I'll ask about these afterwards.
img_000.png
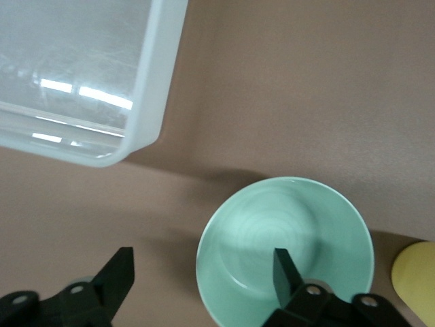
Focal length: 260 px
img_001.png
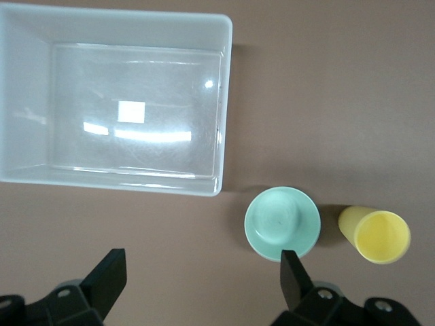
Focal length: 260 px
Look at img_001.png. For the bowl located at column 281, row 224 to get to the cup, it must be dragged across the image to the right.
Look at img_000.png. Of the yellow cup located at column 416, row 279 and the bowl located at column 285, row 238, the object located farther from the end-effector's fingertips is the yellow cup.
